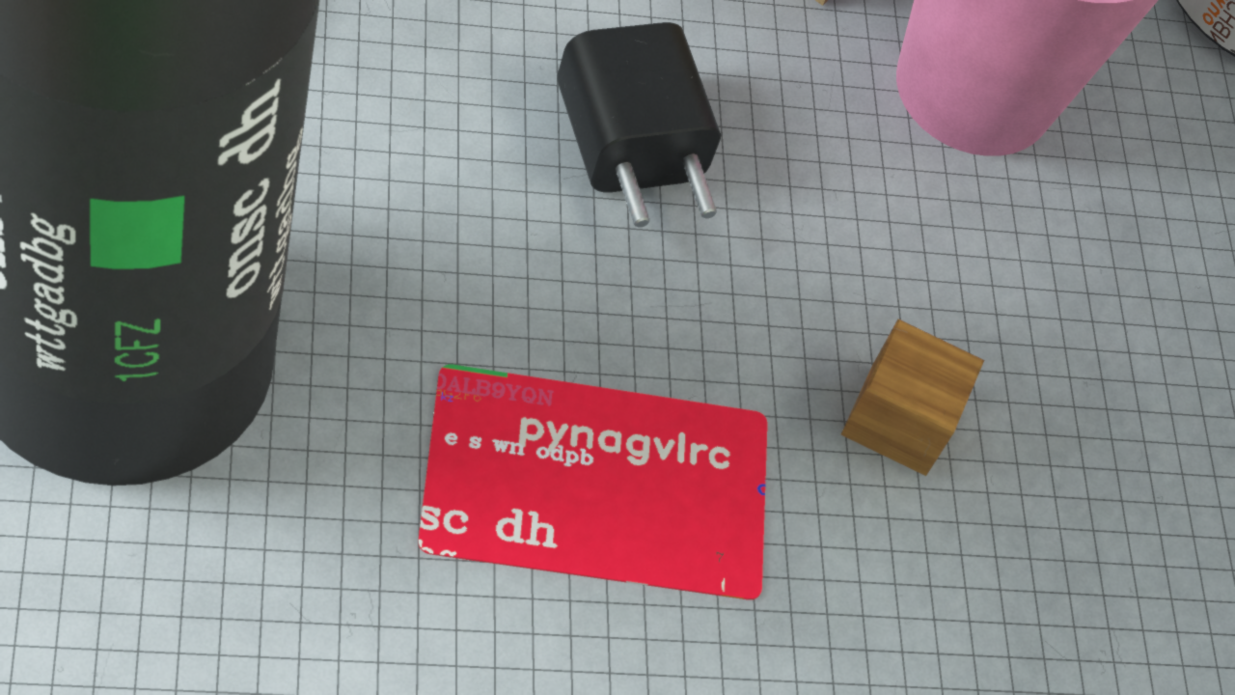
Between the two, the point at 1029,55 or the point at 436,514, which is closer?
the point at 436,514

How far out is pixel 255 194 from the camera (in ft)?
1.562

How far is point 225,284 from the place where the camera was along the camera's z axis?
49.7cm

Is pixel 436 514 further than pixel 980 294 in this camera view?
No

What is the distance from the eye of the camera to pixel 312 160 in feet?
2.019

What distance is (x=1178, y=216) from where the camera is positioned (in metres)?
0.662

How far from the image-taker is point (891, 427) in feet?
1.934

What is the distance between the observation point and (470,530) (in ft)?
1.859

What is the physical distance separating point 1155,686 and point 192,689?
0.782 feet

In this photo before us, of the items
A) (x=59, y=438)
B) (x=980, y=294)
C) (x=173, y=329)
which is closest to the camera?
(x=173, y=329)

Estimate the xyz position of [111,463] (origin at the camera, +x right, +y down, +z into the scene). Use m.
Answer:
(-0.120, 0.027, 0.546)

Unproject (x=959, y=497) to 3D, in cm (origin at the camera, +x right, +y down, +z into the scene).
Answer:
(8.9, 3.9, 59.9)

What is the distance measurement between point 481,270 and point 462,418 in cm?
4.6

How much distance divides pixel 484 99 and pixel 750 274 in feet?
0.289

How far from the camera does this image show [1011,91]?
0.628 meters

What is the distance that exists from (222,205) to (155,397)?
72 mm

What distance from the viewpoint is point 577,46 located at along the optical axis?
0.622m
